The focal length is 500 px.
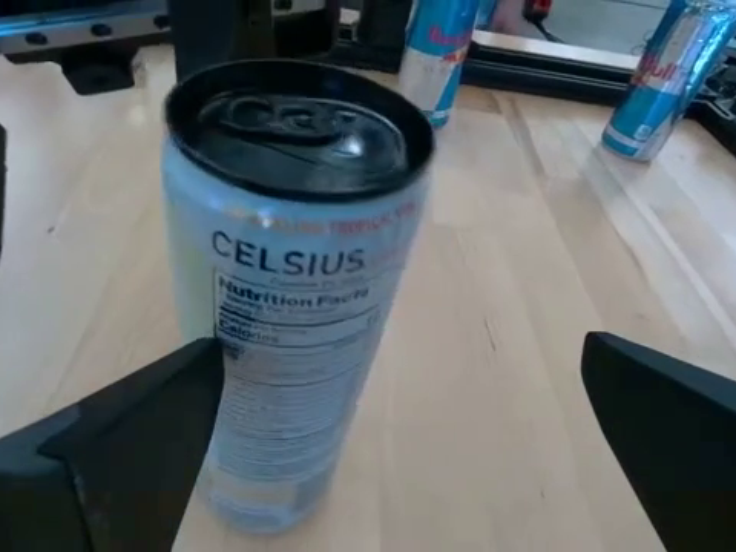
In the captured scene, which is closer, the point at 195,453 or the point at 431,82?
the point at 195,453

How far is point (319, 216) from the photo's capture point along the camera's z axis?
8.8 cm

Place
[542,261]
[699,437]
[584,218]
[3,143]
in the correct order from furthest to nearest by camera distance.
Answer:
[584,218]
[542,261]
[3,143]
[699,437]

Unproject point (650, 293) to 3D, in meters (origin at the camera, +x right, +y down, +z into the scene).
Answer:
(0.183, 0.011, 0.327)

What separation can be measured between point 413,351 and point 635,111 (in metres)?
0.332

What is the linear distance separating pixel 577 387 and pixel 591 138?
0.309 meters

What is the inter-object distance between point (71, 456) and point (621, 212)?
0.415 metres

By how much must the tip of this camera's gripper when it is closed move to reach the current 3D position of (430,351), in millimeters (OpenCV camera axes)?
(25, 21, 151)

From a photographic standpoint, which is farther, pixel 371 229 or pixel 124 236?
pixel 124 236

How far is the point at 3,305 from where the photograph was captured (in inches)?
9.28

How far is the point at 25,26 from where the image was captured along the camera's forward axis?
0.148 metres

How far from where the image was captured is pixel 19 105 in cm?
36.6

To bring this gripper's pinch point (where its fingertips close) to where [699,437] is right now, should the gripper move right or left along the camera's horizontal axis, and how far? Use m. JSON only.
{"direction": "right", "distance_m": 0.043}

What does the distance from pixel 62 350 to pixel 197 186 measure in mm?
181

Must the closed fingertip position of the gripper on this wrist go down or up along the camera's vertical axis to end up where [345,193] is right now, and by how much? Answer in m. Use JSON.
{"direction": "up", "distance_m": 0.033}

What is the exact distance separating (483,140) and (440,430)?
29.5cm

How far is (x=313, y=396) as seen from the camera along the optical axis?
0.124 m

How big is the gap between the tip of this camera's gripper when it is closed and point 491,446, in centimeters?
14.0

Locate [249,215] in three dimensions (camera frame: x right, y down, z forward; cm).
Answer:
(-2.1, -1.1, 8.7)

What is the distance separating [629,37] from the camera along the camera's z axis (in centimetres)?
356.5

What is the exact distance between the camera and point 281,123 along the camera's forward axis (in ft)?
0.328

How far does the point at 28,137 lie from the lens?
0.339m

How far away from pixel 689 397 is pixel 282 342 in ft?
0.244

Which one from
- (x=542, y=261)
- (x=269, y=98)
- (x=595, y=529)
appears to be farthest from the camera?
(x=542, y=261)

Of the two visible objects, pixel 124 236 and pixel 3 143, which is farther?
pixel 124 236

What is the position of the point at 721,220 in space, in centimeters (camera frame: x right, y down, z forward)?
(28.8, -4.6, 41.2)

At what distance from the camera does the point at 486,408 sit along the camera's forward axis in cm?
24.1
